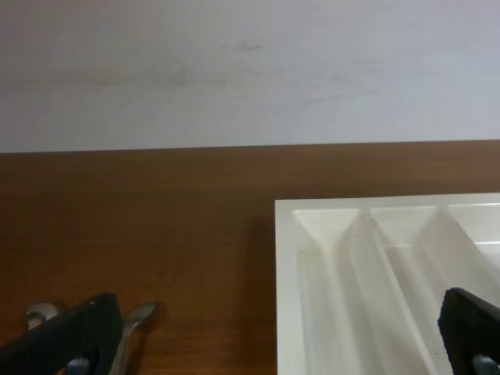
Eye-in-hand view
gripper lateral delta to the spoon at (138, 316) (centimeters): left: 12.6
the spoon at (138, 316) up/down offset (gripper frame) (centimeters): down: 15.5
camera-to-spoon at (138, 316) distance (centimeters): 29.1
